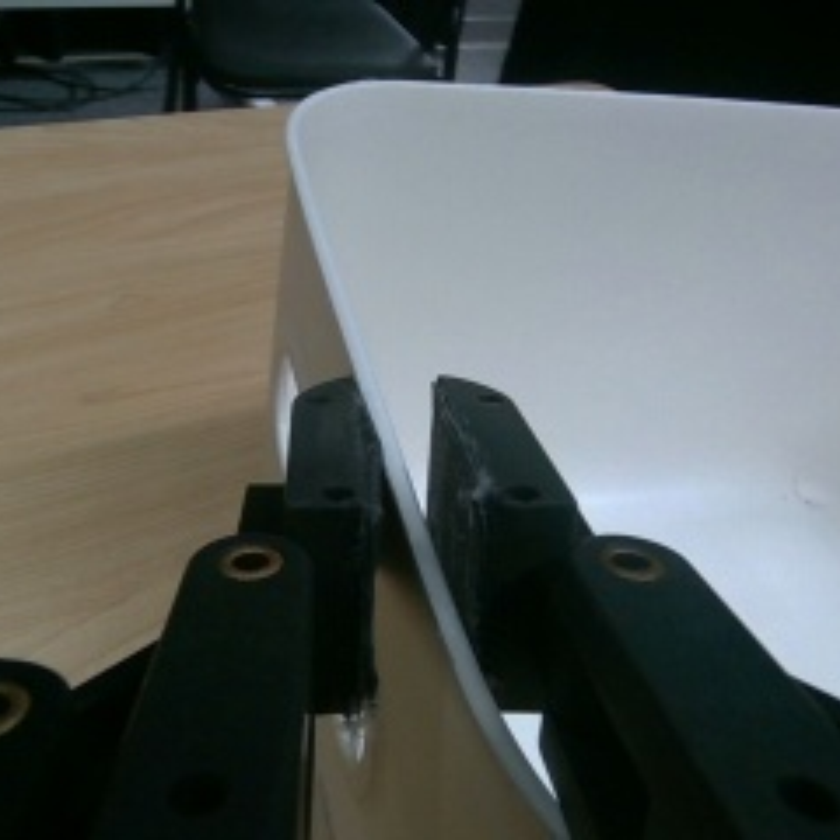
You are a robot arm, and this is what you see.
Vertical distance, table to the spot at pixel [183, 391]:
0.0 cm
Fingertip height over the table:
12.9 cm
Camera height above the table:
21.0 cm
